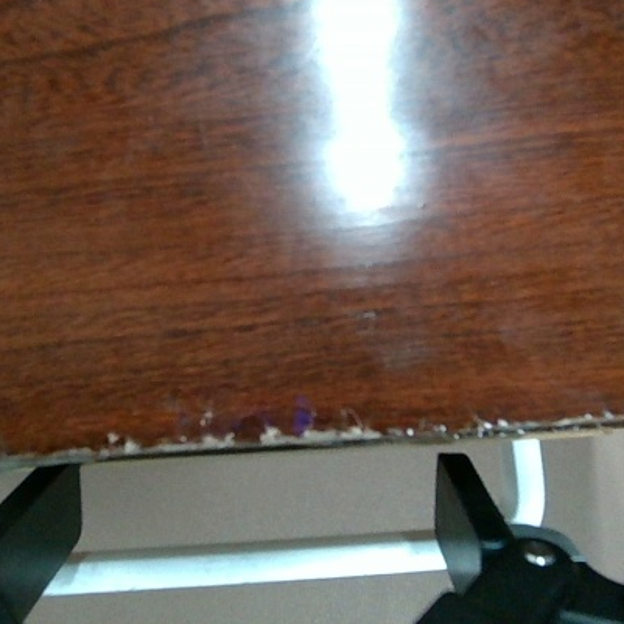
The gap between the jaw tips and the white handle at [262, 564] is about 2.0 centimeters.
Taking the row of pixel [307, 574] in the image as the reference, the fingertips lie above it.
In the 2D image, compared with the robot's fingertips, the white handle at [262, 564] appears lower.
